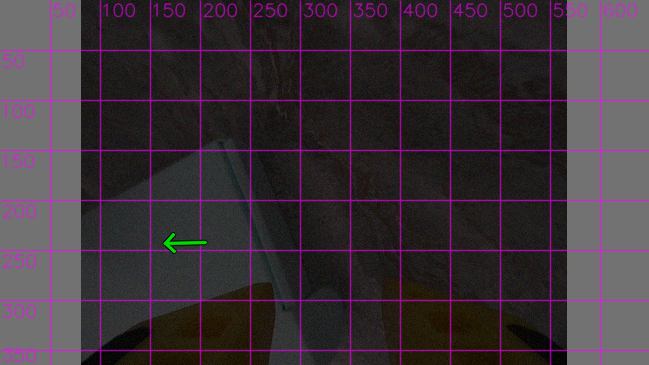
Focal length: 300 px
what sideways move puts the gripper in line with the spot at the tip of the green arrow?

Left 9.4 cm

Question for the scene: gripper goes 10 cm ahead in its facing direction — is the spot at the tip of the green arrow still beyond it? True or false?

False

